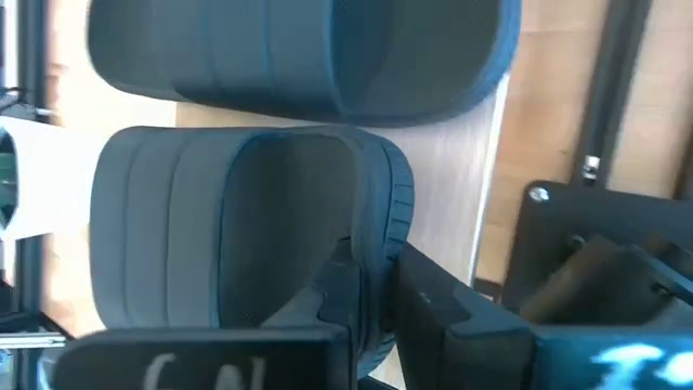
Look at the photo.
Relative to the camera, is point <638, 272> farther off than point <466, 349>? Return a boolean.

true

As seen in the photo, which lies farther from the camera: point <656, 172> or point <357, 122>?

point <656, 172>

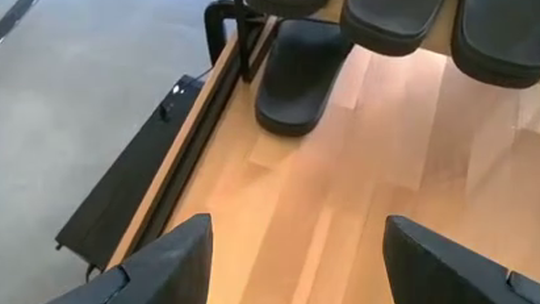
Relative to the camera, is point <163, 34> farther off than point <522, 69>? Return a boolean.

true

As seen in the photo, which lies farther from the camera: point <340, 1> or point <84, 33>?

point <84, 33>

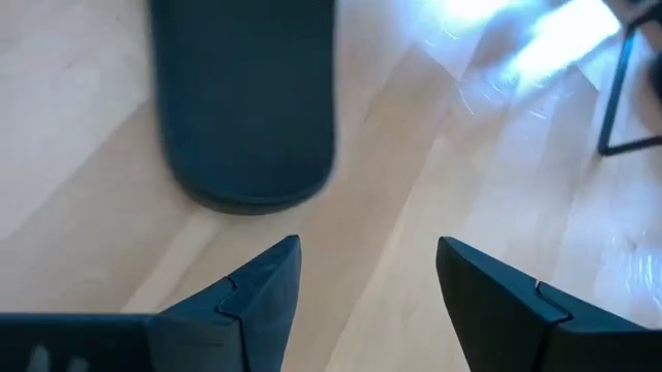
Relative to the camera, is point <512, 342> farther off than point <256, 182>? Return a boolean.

false

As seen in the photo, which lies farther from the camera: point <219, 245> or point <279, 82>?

point <279, 82>

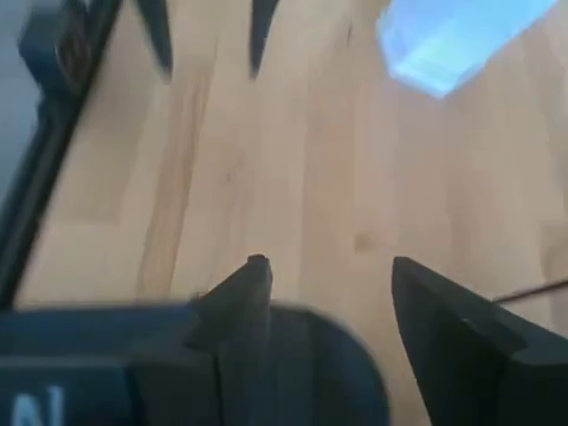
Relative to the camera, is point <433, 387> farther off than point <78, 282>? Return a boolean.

false

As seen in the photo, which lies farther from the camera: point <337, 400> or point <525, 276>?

point <525, 276>

